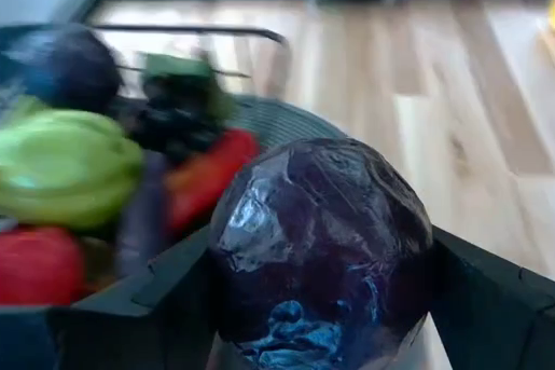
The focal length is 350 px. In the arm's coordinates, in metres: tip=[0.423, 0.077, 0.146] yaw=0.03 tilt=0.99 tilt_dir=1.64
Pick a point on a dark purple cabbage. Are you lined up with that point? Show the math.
Dark purple cabbage: pixel (320, 250)
Where the gripper would land if lowered vertically: (328, 239)
Offset right in the picture: about -0.004 m
Offset up in the picture: about -0.018 m
Picture right, in the arm's axes = (cos(yaw), sin(yaw)) = (cos(0.03), sin(0.03)) = (1.000, 0.030)
Picture up, in the arm's axes = (-sin(yaw), cos(yaw)) = (-0.030, 1.000)
Move = offset right * picture right + offset up * picture up = -0.004 * (1.000, 0.030) + (-0.018) * (-0.030, 1.000) = (-0.003, -0.018) m
Target = tip + move = (0.423, 0.077) + (-0.003, -0.018) = (0.420, 0.059) m
Distance to move = sqrt((-0.003)^2 + (-0.018)^2) = 0.018 m
Lined up (within 0.02 m)? 0.018 < 0.02, so yes
